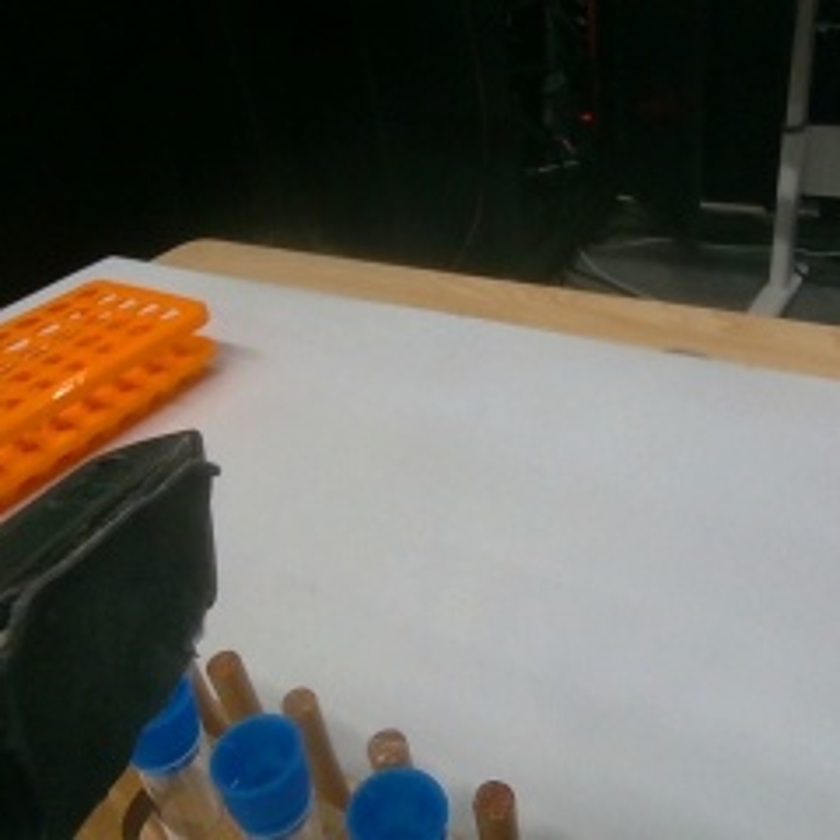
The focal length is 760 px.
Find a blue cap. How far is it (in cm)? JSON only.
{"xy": [411, 792], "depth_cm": 12.7}
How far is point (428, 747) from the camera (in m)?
0.270
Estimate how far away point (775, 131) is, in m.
2.064
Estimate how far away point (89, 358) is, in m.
0.443
